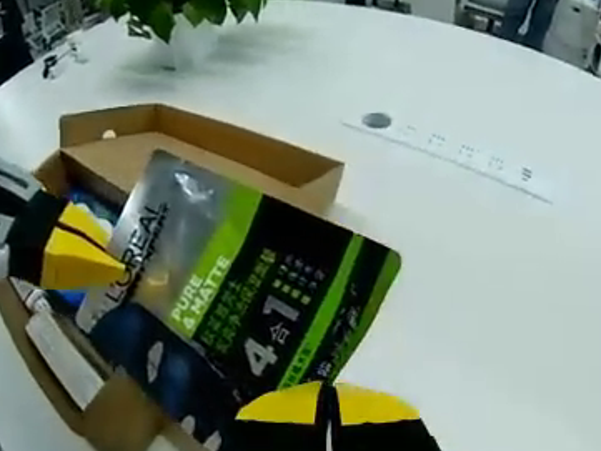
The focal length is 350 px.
Prompt: Could you estimate how far the spot at pixel (153, 351) is from the camera?
a) 16 centimeters
b) 34 centimeters
Response: a)

Prompt: Could you estimate how far the spot at pixel (139, 370) is from the camera?
a) 9 centimeters
b) 16 centimeters
Response: b)

Prompt: Could you estimate how far the spot at pixel (488, 333) is from the camera?
a) 25 centimeters
b) 47 centimeters
Response: a)

